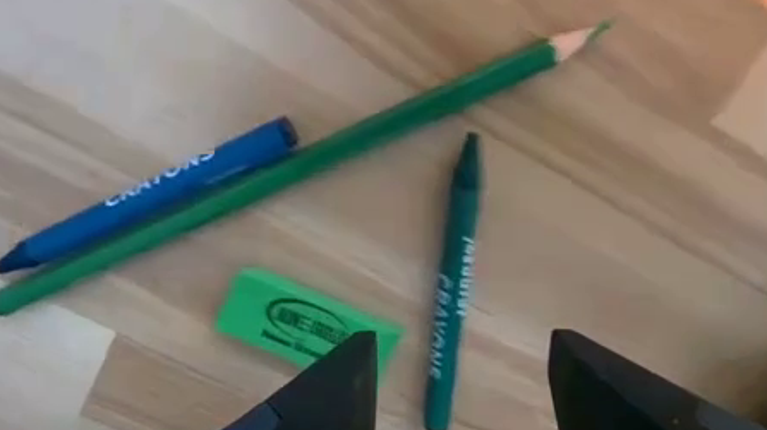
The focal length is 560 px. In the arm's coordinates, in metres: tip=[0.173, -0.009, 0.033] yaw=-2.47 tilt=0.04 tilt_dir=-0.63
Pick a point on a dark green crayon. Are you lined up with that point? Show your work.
Dark green crayon: pixel (458, 254)
Spot straight below the gripper: (456, 270)
Gap right in the image ≈ 0.002 m
Gap up in the image ≈ 0.005 m
Image right, in the arm's axes = (cos(yaw), sin(yaw)) = (cos(-2.47), sin(-2.47)) = (-0.783, -0.622)
Image up, in the arm's axes = (-sin(yaw), cos(yaw)) = (0.622, -0.783)
Move = gap right * image right + gap up * image up = 0.002 * (-0.783, -0.622) + 0.005 * (0.622, -0.783) = (0.002, -0.005) m
Goal = tip + move = (0.173, -0.009) + (0.002, -0.005) = (0.175, -0.014) m
Distance to move = sqrt(0.002^2 + (-0.005)^2) = 0.005 m
Lined up (within 0.02 m)? 0.005 < 0.02, so yes
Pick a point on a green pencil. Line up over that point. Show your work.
Green pencil: pixel (507, 71)
Spot straight below the gripper: (456, 270)
Gap right in the image ≈ 0.011 m
Gap up in the image ≈ 0.053 m
Image right, in the arm's axes = (cos(yaw), sin(yaw)) = (cos(-2.47), sin(-2.47)) = (-0.783, -0.622)
Image up, in the arm's axes = (-sin(yaw), cos(yaw)) = (0.622, -0.783)
Move = gap right * image right + gap up * image up = 0.011 * (-0.783, -0.622) + 0.053 * (0.622, -0.783) = (0.024, -0.048) m
Goal = tip + move = (0.173, -0.009) + (0.024, -0.048) = (0.197, -0.057) m
Distance to move = sqrt(0.024^2 + (-0.048)^2) = 0.054 m
Already lined up (within 0.02 m)? 0.054 >= 0.02, so no
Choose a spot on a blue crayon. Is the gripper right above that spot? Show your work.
Blue crayon: pixel (256, 148)
Spot straight below the gripper: (456, 270)
Gap right in the image ≈ -0.051 m
Gap up in the image ≈ 0.034 m
Image right, in the arm's axes = (cos(yaw), sin(yaw)) = (cos(-2.47), sin(-2.47)) = (-0.783, -0.622)
Image up, in the arm's axes = (-sin(yaw), cos(yaw)) = (0.622, -0.783)
Move = gap right * image right + gap up * image up = -0.051 * (-0.783, -0.622) + 0.034 * (0.622, -0.783) = (0.061, 0.005) m
Goal = tip + move = (0.173, -0.009) + (0.061, 0.005) = (0.234, -0.004) m
Distance to move = sqrt(0.061^2 + 0.005^2) = 0.061 m
Lined up (within 0.02 m)? 0.061 >= 0.02, so no
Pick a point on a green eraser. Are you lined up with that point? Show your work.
Green eraser: pixel (278, 316)
Spot straight below the gripper: (456, 270)
Gap right in the image ≈ -0.048 m
Gap up in the image ≈ -0.013 m
Image right, in the arm's axes = (cos(yaw), sin(yaw)) = (cos(-2.47), sin(-2.47)) = (-0.783, -0.622)
Image up, in the arm's axes = (-sin(yaw), cos(yaw)) = (0.622, -0.783)
Move = gap right * image right + gap up * image up = -0.048 * (-0.783, -0.622) + (-0.013) * (0.622, -0.783) = (0.029, 0.040) m
Goal = tip + move = (0.173, -0.009) + (0.029, 0.040) = (0.202, 0.031) m
Distance to move = sqrt(0.029^2 + 0.040^2) = 0.049 m
Lined up (within 0.02 m)? 0.049 >= 0.02, so no
